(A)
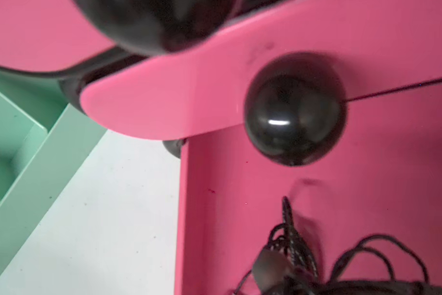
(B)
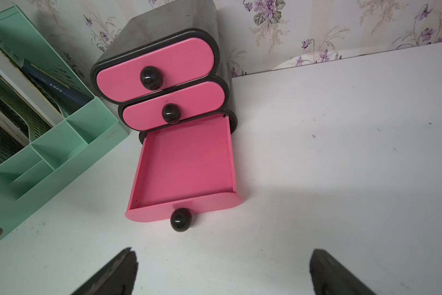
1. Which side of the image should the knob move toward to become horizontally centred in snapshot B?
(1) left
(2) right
2
